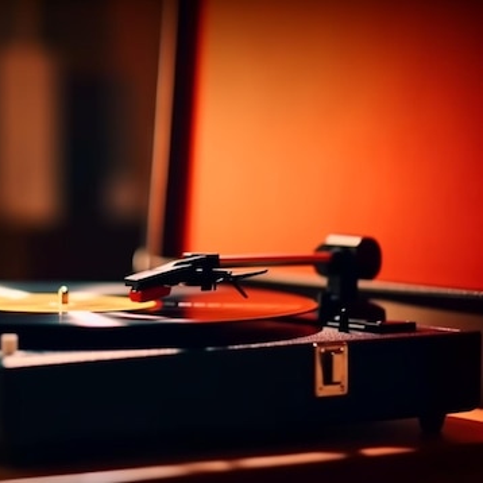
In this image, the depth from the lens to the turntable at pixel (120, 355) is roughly 44.7 in.
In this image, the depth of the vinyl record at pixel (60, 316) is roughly 47.7 in.
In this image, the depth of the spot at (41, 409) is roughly 43.5 in.
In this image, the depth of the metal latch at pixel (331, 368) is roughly 47.3 in.
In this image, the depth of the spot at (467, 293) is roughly 53.9 in.
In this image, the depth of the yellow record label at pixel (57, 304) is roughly 51.8 in.
